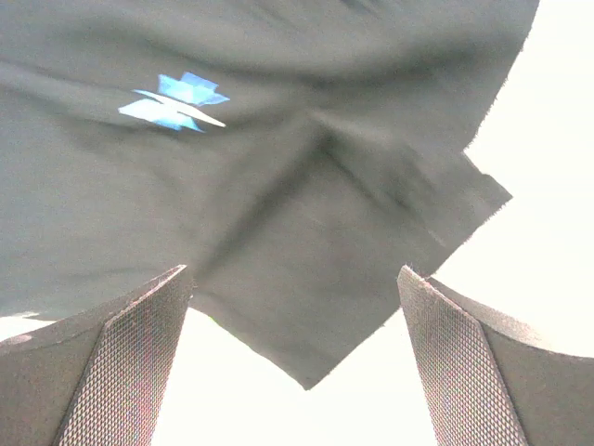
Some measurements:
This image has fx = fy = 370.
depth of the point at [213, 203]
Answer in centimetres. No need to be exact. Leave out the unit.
25

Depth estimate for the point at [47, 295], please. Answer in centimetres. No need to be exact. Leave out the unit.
30

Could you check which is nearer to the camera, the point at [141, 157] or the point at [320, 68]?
point at [320, 68]

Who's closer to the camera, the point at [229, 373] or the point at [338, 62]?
point at [338, 62]

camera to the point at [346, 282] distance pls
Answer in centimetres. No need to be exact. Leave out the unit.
23

